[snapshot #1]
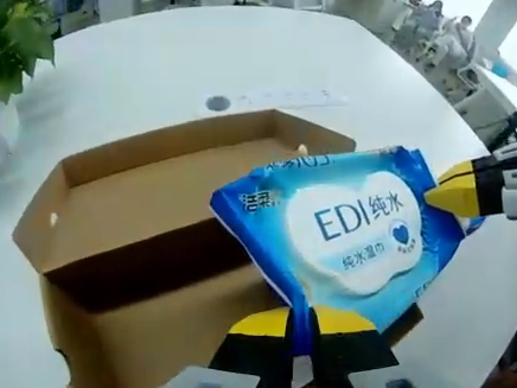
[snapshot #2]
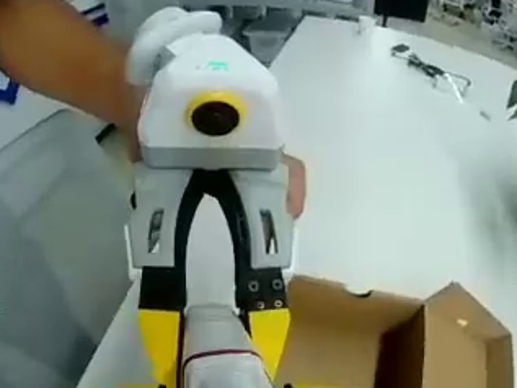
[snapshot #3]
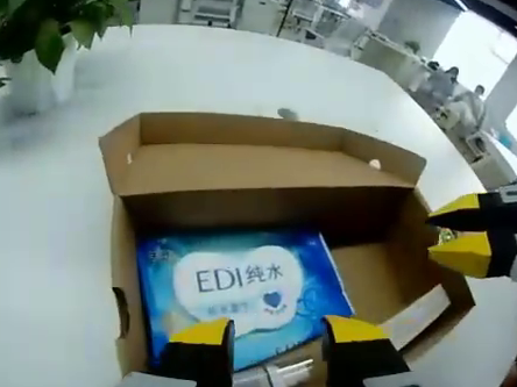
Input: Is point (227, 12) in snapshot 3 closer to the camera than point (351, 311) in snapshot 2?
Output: No.
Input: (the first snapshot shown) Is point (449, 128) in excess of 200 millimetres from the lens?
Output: Yes.
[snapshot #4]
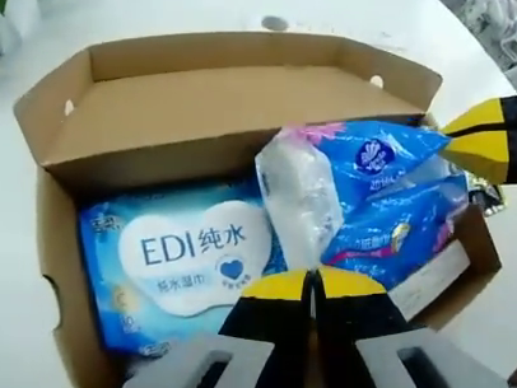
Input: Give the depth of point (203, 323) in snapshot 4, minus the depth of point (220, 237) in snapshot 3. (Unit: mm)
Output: -40 millimetres.
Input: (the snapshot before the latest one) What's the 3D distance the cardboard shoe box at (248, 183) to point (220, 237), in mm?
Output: 55 millimetres.
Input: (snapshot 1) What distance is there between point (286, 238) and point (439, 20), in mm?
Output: 4630 millimetres.
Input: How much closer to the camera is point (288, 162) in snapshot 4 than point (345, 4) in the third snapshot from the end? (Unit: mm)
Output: 1790 millimetres.
